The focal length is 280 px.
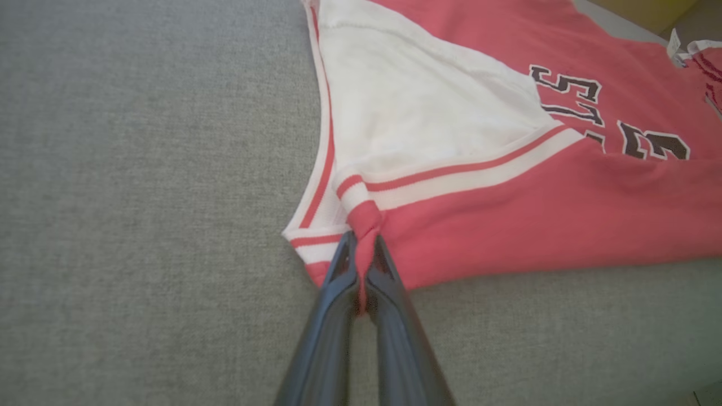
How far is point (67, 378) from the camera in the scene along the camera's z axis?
0.082 m

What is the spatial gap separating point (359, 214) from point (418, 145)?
5.4 centimetres

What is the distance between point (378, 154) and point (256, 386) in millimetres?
103

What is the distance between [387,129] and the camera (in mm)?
134

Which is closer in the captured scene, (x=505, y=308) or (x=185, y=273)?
(x=185, y=273)

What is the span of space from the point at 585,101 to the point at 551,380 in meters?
0.191

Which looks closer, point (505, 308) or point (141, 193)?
point (141, 193)

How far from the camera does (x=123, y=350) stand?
8.8 centimetres

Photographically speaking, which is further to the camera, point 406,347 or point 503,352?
point 503,352

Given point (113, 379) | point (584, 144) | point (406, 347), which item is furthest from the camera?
point (584, 144)

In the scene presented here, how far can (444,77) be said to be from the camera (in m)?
0.152

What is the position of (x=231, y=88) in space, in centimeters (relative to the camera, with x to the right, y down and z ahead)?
(-6.0, -5.9, 12.7)

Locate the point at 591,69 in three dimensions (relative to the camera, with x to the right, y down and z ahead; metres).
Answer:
(0.188, -0.119, 0.215)

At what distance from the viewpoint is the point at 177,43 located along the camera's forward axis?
0.424ft

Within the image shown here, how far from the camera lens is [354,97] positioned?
0.137 meters

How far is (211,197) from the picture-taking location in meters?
0.108

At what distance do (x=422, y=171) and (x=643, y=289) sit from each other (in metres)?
0.161

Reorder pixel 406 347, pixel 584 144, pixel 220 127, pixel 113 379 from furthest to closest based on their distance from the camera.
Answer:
pixel 584 144 > pixel 220 127 > pixel 113 379 > pixel 406 347

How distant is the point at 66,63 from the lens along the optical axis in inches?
4.42

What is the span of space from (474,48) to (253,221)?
18.0 cm

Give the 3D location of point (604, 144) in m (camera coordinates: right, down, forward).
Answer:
(0.163, -0.047, 0.178)

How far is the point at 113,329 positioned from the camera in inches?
3.48

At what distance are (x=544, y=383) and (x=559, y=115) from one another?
160 mm
